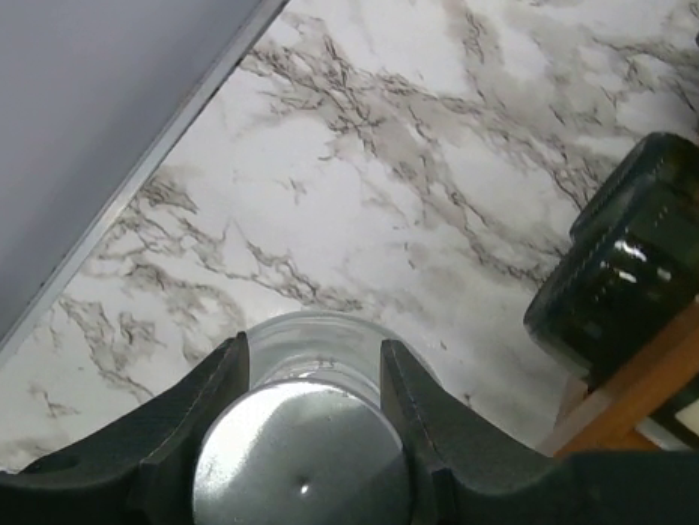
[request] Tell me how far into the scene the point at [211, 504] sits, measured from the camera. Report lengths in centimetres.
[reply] 8.6 centimetres
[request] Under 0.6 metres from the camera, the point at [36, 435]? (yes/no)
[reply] yes
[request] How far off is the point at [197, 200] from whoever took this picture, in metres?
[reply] 0.385 metres
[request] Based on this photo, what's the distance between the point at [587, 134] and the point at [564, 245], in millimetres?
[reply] 82 millimetres
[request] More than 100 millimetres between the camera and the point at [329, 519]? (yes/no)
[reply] no
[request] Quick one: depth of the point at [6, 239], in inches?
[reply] 13.4 inches
